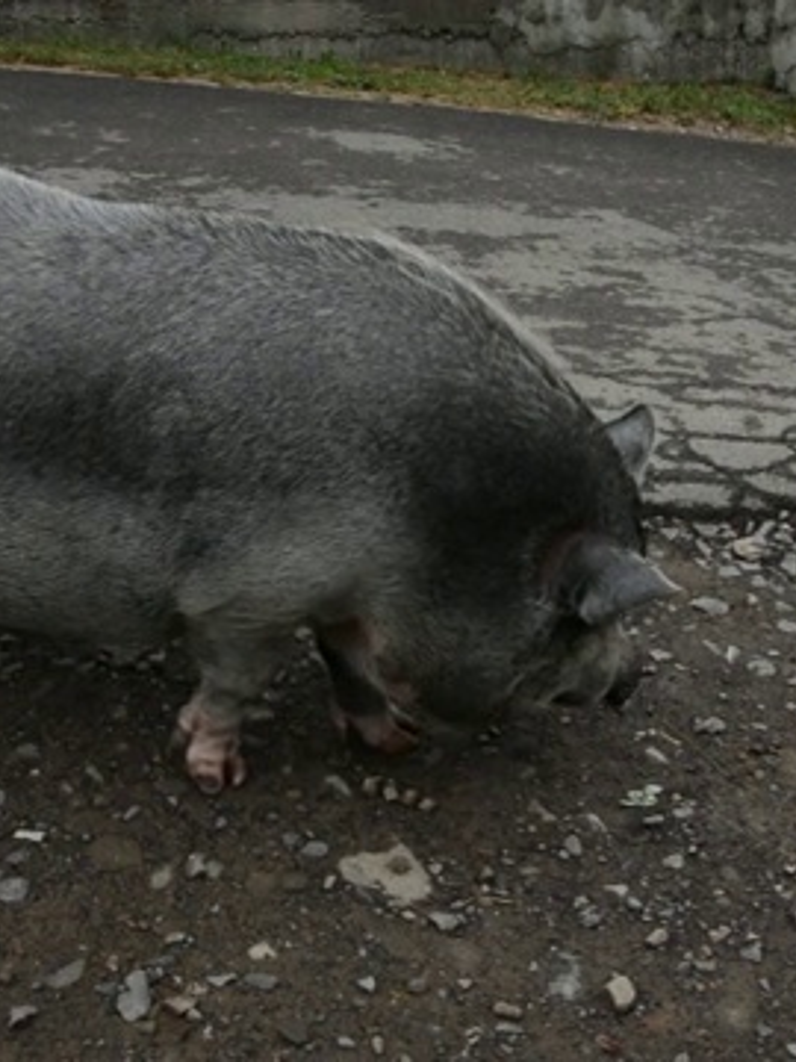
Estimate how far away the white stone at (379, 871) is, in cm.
284.0
